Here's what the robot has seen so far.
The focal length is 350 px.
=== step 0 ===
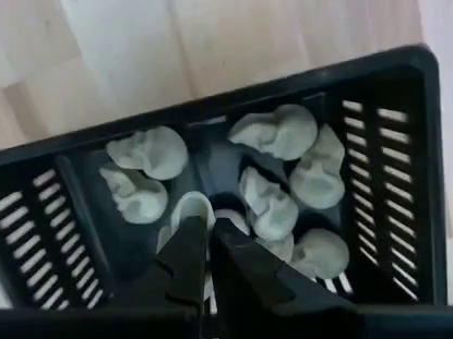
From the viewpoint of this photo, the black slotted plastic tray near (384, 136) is 5.2 inches away.
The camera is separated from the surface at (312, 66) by 6.2 inches.
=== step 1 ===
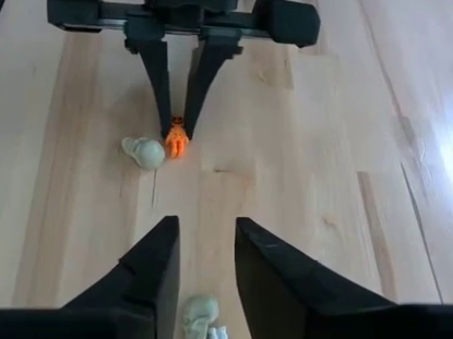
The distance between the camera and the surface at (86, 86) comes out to 11.2 inches.
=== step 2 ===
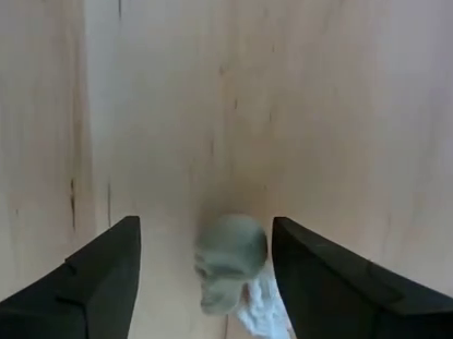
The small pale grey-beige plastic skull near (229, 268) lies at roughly 4.2 inches from the camera.
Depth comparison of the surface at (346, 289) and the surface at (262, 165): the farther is the surface at (262, 165).
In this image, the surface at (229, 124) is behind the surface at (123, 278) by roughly 1.3 inches.
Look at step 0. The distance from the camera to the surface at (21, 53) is 6.1 inches.
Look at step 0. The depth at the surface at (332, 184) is 5.9 inches.
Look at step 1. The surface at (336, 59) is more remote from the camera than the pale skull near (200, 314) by 6.3 inches.
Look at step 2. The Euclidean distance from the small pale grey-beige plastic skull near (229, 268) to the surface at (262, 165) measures 1.3 inches.
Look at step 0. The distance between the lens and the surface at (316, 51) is 6.1 inches.
